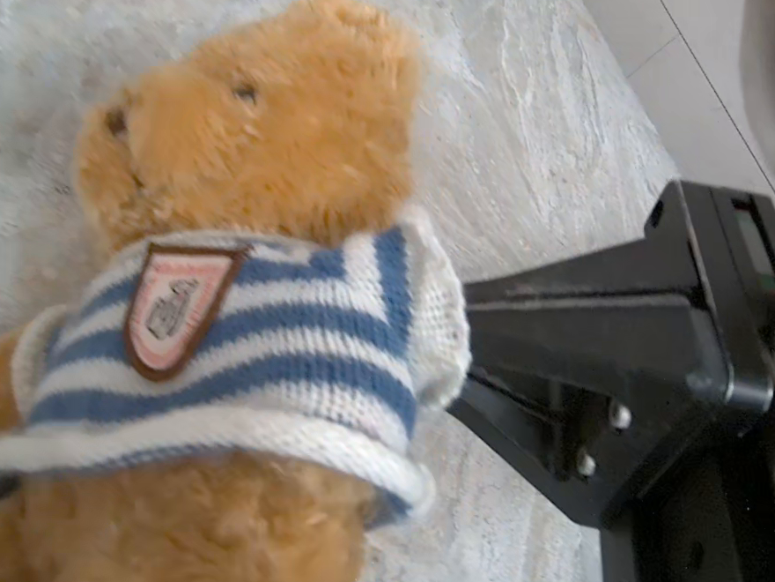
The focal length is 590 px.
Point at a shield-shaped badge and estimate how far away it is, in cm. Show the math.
Location: (180, 306)
Edge pixels: (139, 371), (199, 250)
Span in pixels = √((199 − 139)² + (371 − 250)²) = 135 px
Physical span ≈ 3.3 cm
Distance = focal length × physical span / span in pixels = 590 × 3.3 / 135 = 14.4 cm
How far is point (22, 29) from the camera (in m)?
0.290
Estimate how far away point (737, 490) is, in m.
0.128
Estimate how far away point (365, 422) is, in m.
0.127
